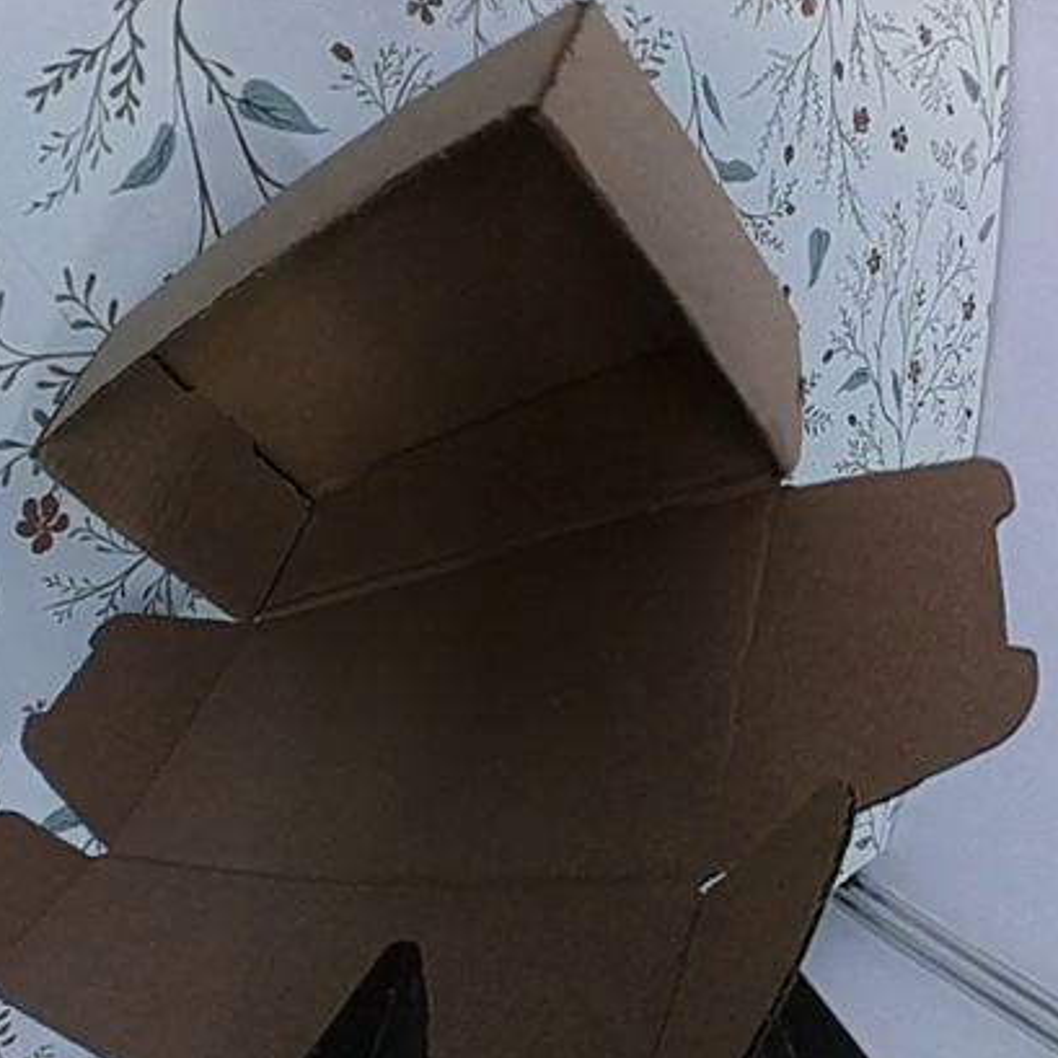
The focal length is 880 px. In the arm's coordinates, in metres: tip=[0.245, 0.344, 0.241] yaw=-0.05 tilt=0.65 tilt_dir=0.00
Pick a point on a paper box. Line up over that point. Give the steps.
Paper box: pixel (549, 710)
Where the gripper would land: (578, 976)
Gap right in the image ≈ 0.039 m (measured parallel to the ground, though from here the point appears left of the landing spot)
Gap up in the image ≈ -0.011 m (measured parallel to the ground, though from here the point appears above the landing spot)
Image right, in the arm's axes = (cos(yaw), sin(yaw)) = (cos(-0.05), sin(-0.05)) = (0.999, -0.050)
Image up, in the arm's axes = (-sin(yaw), cos(yaw)) = (0.050, 0.999)
Move = gap right × image right + gap up × image up = 0.039 × (0.999, -0.050) + (-0.011) × (0.050, 0.999) = (0.038, -0.013) m
New position = tip + move = (0.245, 0.344) + (0.038, -0.013) = (0.283, 0.331) m
Distance to move = √(0.038² + (-0.013)²) = 0.040 m
Lined up to begin with (within 0.02 m)? 0.040 ≥ 0.02, so no
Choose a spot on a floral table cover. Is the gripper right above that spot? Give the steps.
Floral table cover: pixel (9, 112)
Where the gripper would land: (578, 976)
Gap right in the image ≈ -0.027 m
Gap up in the image ≈ 0.119 m
Image right, in the arm's axes = (cos(yaw), sin(yaw)) = (cos(-0.05), sin(-0.05)) = (0.999, -0.050)
Image up, in the arm's axes = (-sin(yaw), cos(yaw)) = (0.050, 0.999)
Move = gap right × image right + gap up × image up = -0.027 × (0.999, -0.050) + 0.119 × (0.050, 0.999) = (-0.021, 0.120) m
New position = tip + move = (0.245, 0.344) + (-0.021, 0.120) = (0.224, 0.464) m
Distance to move = √((-0.021)² + 0.120²) = 0.122 m
Lined up (within 0.02 m)? 0.122 ≥ 0.02, so no
